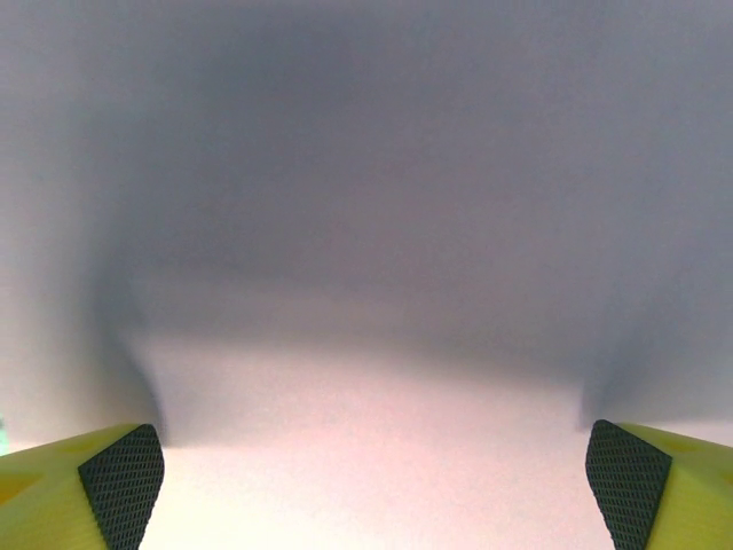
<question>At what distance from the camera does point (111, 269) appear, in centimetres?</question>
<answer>around 8.4 cm</answer>
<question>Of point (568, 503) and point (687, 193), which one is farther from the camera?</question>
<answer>point (568, 503)</answer>
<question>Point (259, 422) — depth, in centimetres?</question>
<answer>around 9.7 cm</answer>
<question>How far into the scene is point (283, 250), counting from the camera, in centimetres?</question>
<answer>around 8.4 cm</answer>
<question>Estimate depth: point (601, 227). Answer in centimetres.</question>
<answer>around 8.4 cm</answer>
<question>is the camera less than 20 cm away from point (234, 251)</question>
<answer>yes</answer>
